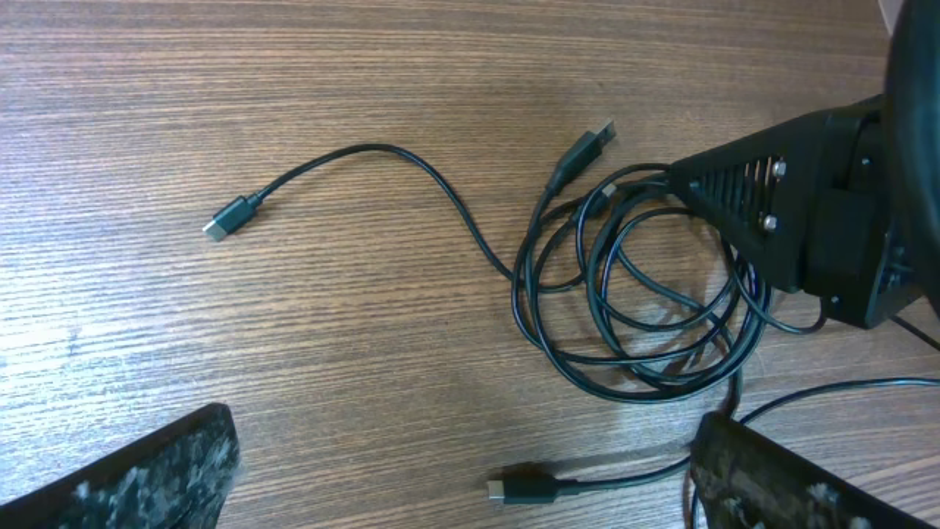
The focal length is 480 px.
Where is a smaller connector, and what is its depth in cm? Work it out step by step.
Location: (237, 213)
Edges: (209, 234), (256, 199)
Apparent span = sqrt((256 - 209)**2 + (234 - 199)**2) = 59 px
True span ~ 2.5 cm
Distance = focal length * true span / apparent span = 480 * 2.5 / 59 = 20.3 cm
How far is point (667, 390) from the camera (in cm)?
23.9
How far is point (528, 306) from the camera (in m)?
0.236
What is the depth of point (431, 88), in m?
0.251
